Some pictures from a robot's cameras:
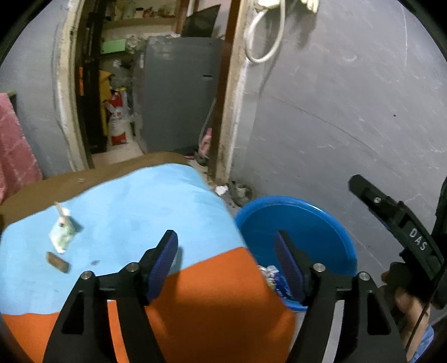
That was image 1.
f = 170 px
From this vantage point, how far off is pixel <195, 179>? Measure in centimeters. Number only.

21.8

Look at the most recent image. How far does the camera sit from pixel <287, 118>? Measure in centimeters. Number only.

65.0

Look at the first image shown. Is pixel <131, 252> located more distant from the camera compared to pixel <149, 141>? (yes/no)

No.

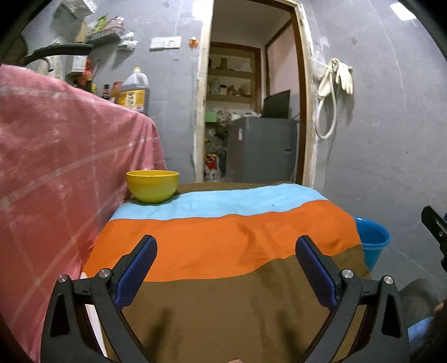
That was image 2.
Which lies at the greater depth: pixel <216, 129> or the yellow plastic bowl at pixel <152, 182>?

pixel <216, 129>

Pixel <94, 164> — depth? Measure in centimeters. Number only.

24.6

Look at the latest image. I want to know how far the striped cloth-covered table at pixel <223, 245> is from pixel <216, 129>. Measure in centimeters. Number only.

173.4

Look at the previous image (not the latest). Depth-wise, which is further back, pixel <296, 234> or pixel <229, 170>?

pixel <229, 170>

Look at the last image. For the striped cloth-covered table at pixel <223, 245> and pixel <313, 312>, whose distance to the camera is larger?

striped cloth-covered table at pixel <223, 245>

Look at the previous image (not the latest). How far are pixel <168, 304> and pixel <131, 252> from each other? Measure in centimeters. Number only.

6.2

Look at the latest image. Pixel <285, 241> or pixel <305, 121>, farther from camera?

pixel <305, 121>

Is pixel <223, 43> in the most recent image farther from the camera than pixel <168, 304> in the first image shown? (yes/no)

Yes.

